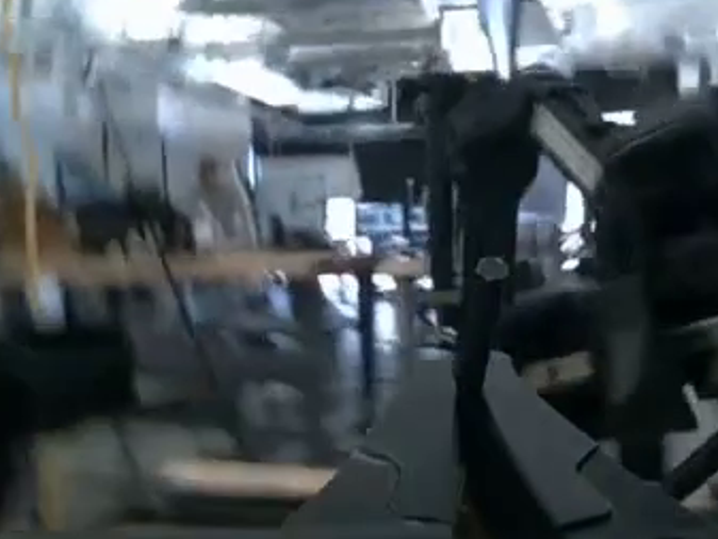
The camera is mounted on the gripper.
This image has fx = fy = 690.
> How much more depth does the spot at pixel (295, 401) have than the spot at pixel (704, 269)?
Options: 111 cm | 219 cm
219 cm
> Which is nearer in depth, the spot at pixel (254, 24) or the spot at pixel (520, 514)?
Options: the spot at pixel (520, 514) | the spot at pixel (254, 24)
the spot at pixel (520, 514)
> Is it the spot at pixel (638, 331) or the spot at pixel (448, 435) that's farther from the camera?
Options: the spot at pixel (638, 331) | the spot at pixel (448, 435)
the spot at pixel (638, 331)
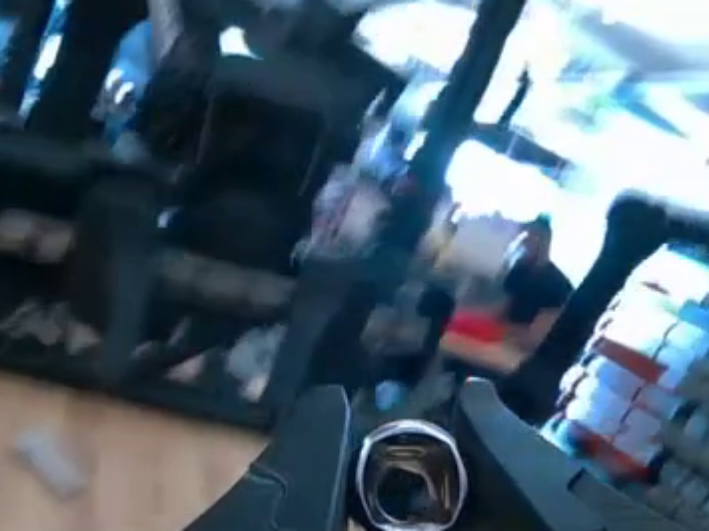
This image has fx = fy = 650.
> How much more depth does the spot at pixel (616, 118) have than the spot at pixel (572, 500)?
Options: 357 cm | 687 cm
357 cm
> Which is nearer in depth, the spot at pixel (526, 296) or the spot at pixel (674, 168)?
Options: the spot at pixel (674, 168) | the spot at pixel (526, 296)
the spot at pixel (526, 296)
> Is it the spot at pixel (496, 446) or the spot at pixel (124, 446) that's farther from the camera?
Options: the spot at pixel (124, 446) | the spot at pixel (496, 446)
the spot at pixel (124, 446)
